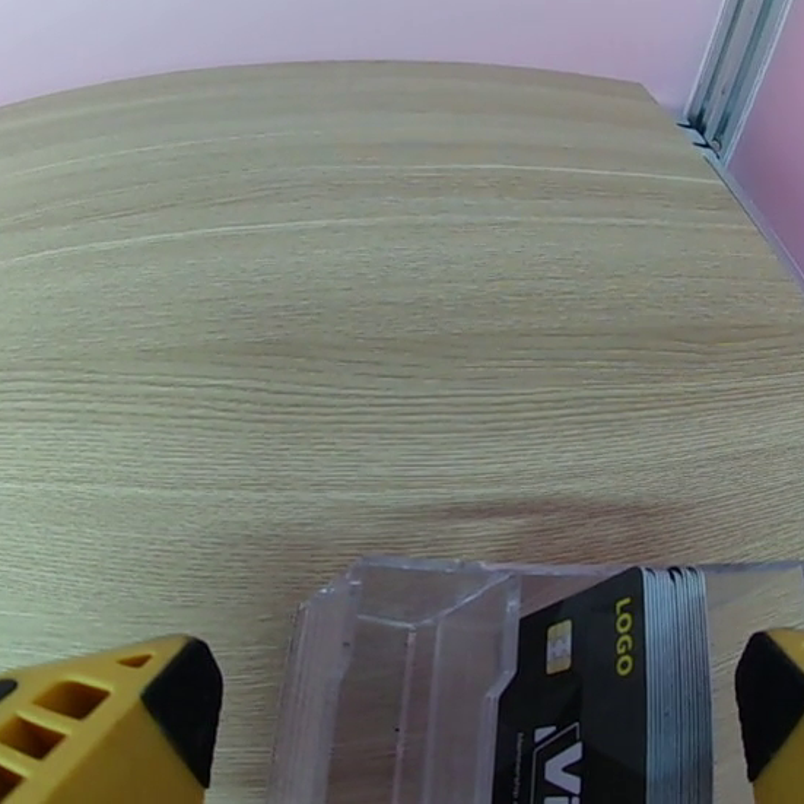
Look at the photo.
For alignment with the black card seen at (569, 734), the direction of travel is right.
